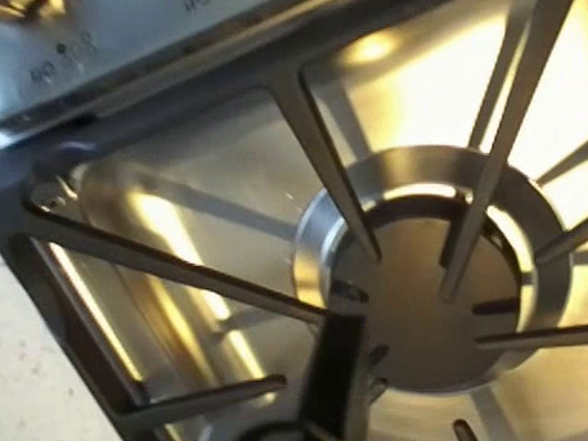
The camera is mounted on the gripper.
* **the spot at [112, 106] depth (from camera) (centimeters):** 41
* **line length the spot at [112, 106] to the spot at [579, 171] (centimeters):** 20
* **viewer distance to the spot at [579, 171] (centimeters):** 40
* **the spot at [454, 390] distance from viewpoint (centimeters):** 45
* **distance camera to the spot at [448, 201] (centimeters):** 42
